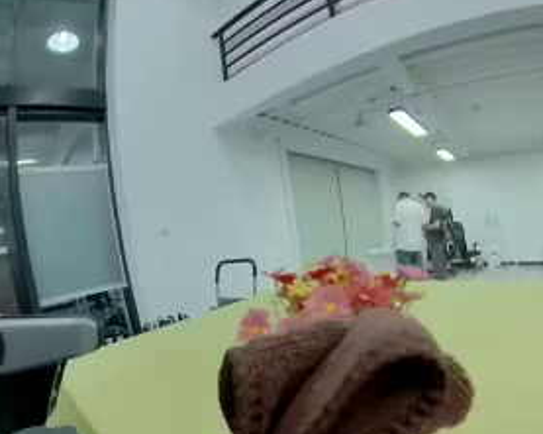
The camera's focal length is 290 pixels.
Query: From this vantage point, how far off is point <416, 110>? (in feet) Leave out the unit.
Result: 13.3
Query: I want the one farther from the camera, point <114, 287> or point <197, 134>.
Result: point <197, 134>
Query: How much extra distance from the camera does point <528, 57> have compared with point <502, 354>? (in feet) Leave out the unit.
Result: 6.5
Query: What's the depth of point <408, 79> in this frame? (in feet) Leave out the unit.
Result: 9.5
